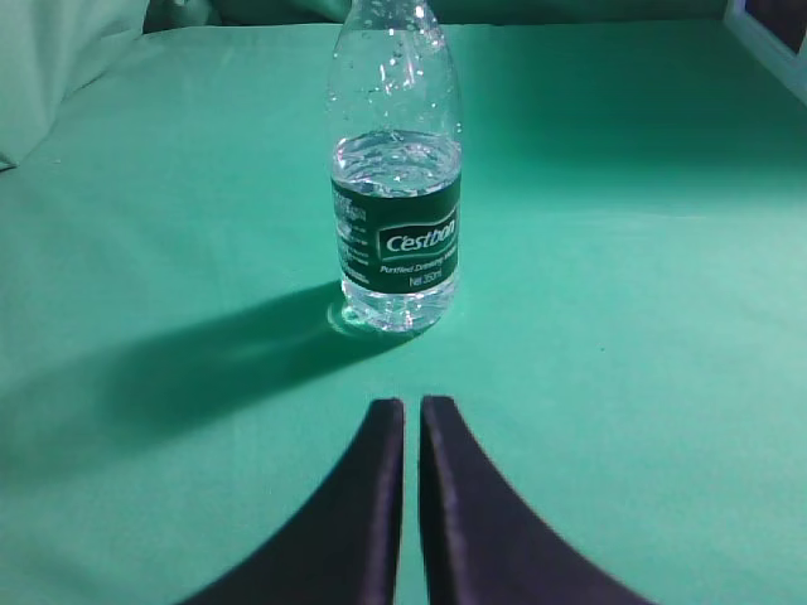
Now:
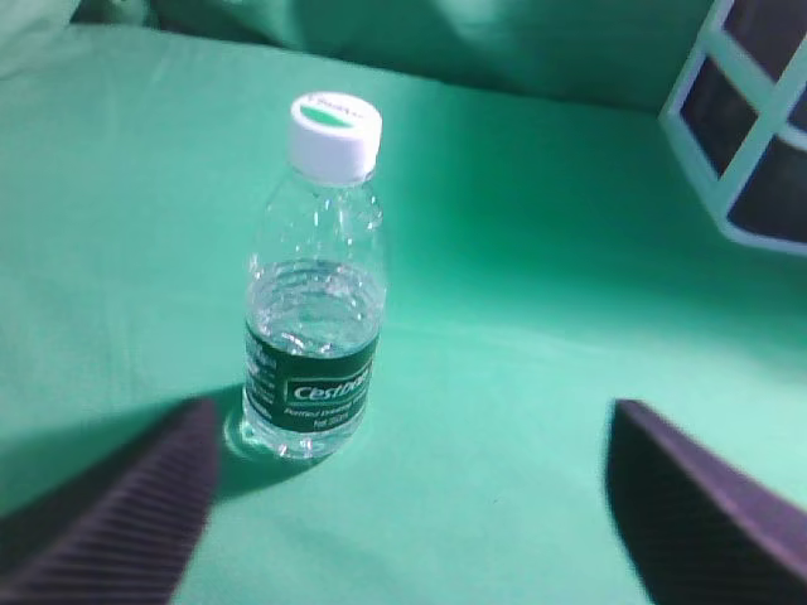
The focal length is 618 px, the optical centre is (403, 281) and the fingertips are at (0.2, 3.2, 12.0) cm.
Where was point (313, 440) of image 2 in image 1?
[411, 305]
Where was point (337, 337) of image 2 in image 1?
[420, 178]
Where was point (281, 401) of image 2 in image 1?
[376, 259]
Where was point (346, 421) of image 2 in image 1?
[440, 282]
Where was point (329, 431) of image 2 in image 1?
[425, 295]
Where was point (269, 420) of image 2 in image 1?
[367, 286]
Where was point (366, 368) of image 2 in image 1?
[452, 217]
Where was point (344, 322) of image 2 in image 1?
[425, 164]
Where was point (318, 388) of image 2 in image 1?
[408, 237]
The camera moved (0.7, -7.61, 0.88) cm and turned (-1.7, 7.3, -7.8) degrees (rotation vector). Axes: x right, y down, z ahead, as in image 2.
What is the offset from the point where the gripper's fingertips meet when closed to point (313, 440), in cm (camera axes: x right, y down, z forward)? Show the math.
Match in image 1: (411, 305)
Lens distortion: small
With the camera's turn undone = (411, 305) rotated by (1.7, -7.3, 7.8) degrees = (330, 282)
Disparity in y = 282 - 440 = -158 px
Pixels from centre = 282 - 281 = 1 px
Depth = (focal length × move down - pixels from centre × move ahead) / disparity = (618 × (-7.61) - 1 × 0.88) / (-158) = (-4702.98 - 0.88) / (-158) = -4703.86 / (-158) = 29.8 cm
Right of the camera = (x - centre x) × depth / focal length = (313 - 403) × 29.8 / 618 = -4.3 cm
Down from the camera = (y - centre y) × depth / focal length = (440 - 281) × 29.8 / 618 = 7.7 cm
From the fingertips = (right, down, depth) - fingertips = (-4.3, 7.7, 29.8) - (0.2, 3.2, 12.0) = (-4.5, 4.5, 17.8) cm
Between the fingers? no
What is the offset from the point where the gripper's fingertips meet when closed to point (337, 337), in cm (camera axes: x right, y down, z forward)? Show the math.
Match in image 1: (420, 178)
Lens distortion: small
With the camera's turn undone = (420, 178) rotated by (1.7, -7.3, 7.8) degrees = (356, 157)
Disparity in y = 157 - 337 = -180 px
Pixels from centre = 157 - 281 = -124 px
Depth = (focal length × move down - pixels from centre × move ahead) / disparity = (618 × (-7.61) - (-124) × 0.88) / (-180) = (-4702.98 - (-109.12)) / (-180) = -4593.86 / (-180) = 25.5 cm
Right of the camera = (x - centre x) × depth / focal length = (337 - 403) × 25.5 / 618 = -2.7 cm
Down from the camera = (y - centre y) × depth / focal length = (337 - 281) × 25.5 / 618 = 2.3 cm
From the fingertips = (right, down, depth) - fingertips = (-2.7, 2.3, 25.5) - (0.2, 3.2, 12.0) = (-2.9, -0.9, 13.5) cm
Between the fingers? no
